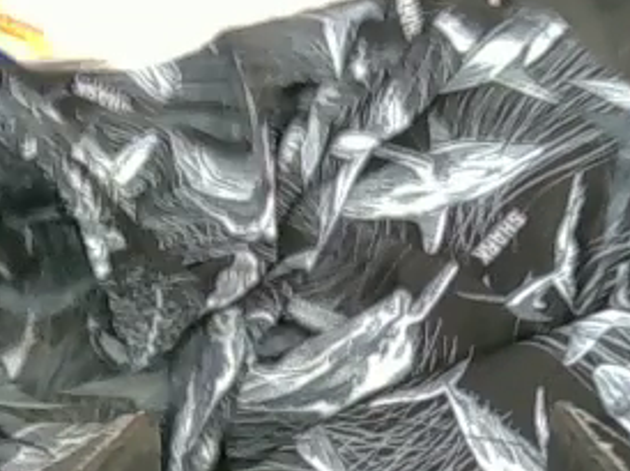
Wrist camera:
<question>Tell me the distance between the surface at (401, 306) and the surface at (309, 272).</question>
<answer>approximately 0.038 m</answer>
<question>Tell me the distance from the camera to the surface at (201, 184).</question>
<answer>approximately 0.371 m</answer>
<question>Say the depth of the surface at (196, 37).</question>
<answer>approximately 0.428 m</answer>
<question>What's the as-the-crow-flies distance from the surface at (168, 173) to the surface at (196, 37)?</question>
<answer>approximately 0.088 m</answer>
<question>Estimate depth: the surface at (467, 315).</question>
<answer>approximately 0.348 m</answer>
